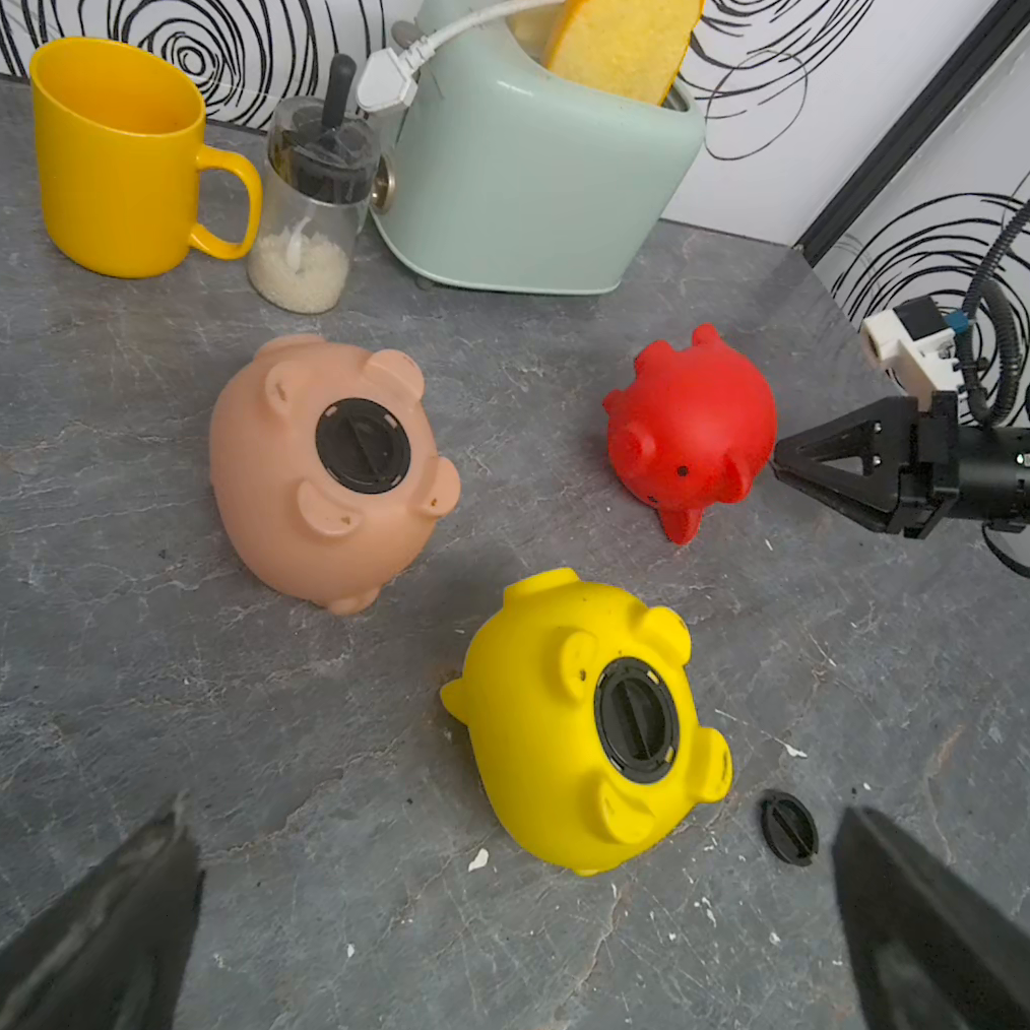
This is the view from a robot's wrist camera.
Input: Taking max over x of the image's centre point and the red pig, which would be picked, the object or the centre?
Output: The object
Input: After applying np.flipud to the image, which would appear higher, the yellow piggy bank at pixel (596, 755) or the red pig?
Output: The yellow piggy bank
Input: Reading this photo left to right like a line of text, which comes first, the red pig or the pink piggy bank at pixel (332, 479)?
Output: The pink piggy bank
Input: With x increasing rightward in the image, would sorting the list [the yellow piggy bank at pixel (596, 755), the pink piggy bank at pixel (332, 479)] by ascending x leave it unchanged?
Output: No
Input: Would it be correct to say the yellow piggy bank at pixel (596, 755) sits farther from the lens than the red pig?
Output: No
Input: Suppose a radar at the camera lens pinged once. Would the echo off the yellow piggy bank at pixel (596, 755) arrive before the echo off the red pig?
Output: Yes
